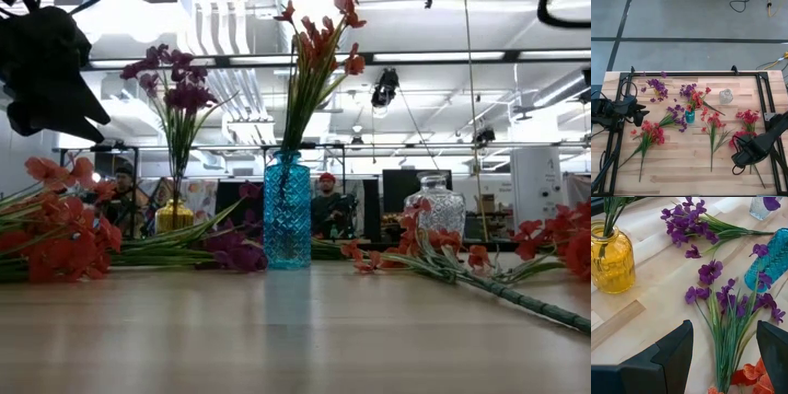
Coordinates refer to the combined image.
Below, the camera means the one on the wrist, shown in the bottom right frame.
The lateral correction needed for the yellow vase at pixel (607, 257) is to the left.
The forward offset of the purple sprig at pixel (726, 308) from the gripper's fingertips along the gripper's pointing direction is 180 mm.
